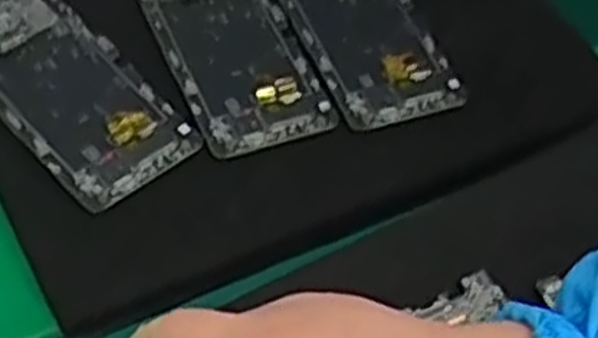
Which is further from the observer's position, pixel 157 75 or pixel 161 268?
pixel 157 75

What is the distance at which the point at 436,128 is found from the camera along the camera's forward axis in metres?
0.528

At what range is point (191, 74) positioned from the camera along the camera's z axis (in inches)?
21.12

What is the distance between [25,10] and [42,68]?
0.134 feet

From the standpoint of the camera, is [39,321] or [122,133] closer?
[39,321]

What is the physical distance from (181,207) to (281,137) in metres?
0.066

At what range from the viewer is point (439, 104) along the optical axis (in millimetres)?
544

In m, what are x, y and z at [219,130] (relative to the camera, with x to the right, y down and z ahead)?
(-0.042, -0.020, 0.514)

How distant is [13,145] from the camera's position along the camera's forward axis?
49.7 cm

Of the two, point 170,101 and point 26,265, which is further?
point 170,101

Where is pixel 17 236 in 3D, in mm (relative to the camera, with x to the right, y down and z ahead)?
(-137, 33, 474)

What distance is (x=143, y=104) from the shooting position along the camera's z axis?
519mm

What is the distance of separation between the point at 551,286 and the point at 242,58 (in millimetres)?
217

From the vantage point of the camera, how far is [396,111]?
531 mm

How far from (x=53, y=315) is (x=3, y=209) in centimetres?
6.6

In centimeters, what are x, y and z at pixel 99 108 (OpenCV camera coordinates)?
(-10.4, -3.2, 50.8)

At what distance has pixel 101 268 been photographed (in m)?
0.466

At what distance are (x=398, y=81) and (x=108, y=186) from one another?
173mm

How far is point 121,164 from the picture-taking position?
492 millimetres

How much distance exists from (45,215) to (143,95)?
0.087m

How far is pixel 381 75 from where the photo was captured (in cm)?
54.3
